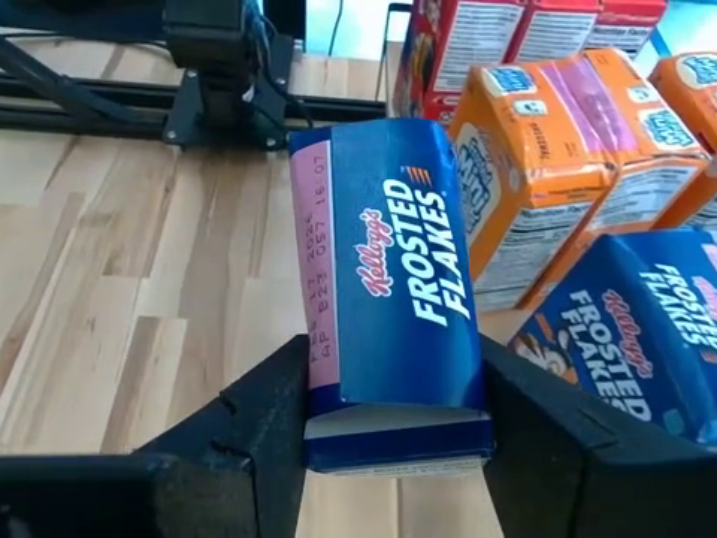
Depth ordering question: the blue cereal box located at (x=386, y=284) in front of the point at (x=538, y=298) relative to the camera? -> yes
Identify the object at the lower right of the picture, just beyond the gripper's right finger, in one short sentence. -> It is a small blue box of Kellogg's Frosted Flakes.
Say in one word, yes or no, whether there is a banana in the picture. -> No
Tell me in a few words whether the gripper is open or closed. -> Closed around a box
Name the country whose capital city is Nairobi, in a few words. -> Kenya
